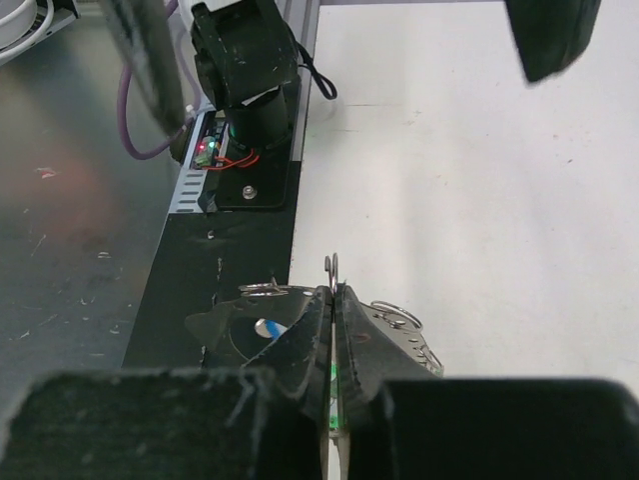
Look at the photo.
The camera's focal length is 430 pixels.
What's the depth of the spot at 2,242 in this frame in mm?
429
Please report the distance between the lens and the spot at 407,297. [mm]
357
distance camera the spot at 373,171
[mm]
435
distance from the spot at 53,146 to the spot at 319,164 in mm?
305
